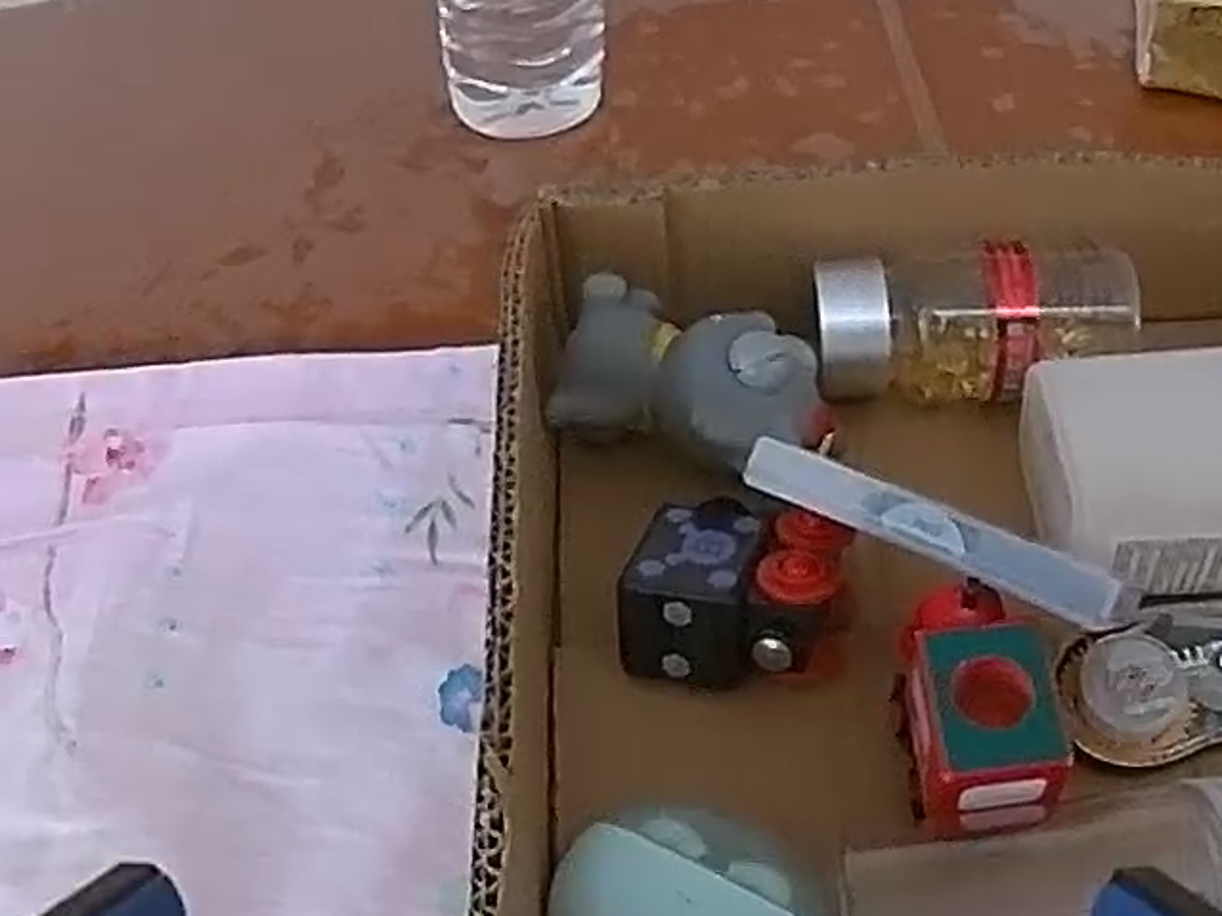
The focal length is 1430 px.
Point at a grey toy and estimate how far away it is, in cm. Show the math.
Position in the image: (712, 385)
Endpoints: (565, 346), (829, 416)
Apparent span = √((829 − 565)² + (416 − 346)²) = 273 px
True span ≈ 7.2 cm
Distance from the camera = focal length × true span ÷ apparent span = 1430 × 7.2 ÷ 273 = 37.7 cm
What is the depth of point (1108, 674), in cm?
32.5
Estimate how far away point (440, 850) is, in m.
0.34
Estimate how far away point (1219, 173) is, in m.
0.39
